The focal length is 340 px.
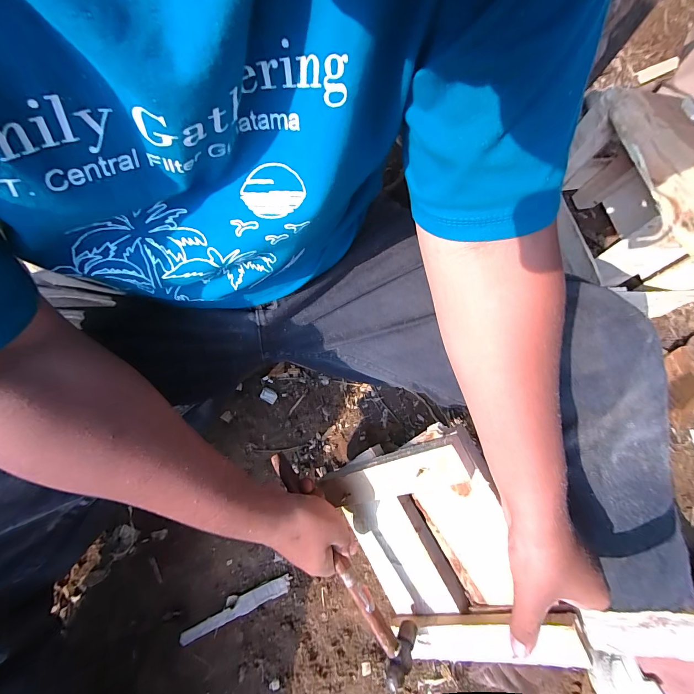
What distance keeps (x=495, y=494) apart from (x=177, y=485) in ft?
0.905

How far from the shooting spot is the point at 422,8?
0.140m

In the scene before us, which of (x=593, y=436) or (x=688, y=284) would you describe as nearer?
(x=593, y=436)

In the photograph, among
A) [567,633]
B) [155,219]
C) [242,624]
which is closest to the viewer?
[155,219]

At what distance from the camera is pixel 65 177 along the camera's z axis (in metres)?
0.157

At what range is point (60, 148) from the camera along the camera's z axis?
0.151 meters

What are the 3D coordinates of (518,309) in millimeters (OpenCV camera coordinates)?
(116, -25, 227)

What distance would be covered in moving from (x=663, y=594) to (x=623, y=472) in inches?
6.06

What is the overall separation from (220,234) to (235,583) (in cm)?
40.4

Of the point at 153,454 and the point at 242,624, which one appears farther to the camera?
the point at 242,624

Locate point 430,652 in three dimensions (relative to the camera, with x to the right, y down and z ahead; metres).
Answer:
(0.092, 0.336, 0.370)

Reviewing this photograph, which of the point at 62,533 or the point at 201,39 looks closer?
the point at 201,39

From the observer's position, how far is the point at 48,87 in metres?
0.134

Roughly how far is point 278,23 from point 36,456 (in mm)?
264

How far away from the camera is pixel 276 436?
0.472m

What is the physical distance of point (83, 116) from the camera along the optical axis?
0.148m

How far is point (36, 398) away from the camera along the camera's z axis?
0.197m

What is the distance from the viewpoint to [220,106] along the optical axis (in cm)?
15.6

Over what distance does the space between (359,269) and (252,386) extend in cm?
24.7

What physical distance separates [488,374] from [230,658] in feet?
1.380

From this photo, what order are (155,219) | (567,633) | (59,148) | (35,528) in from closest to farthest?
(59,148) < (155,219) < (35,528) < (567,633)

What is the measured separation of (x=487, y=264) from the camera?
22.6 cm

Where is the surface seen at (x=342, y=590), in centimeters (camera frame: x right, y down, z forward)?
(-0.5, 30.2, 41.7)
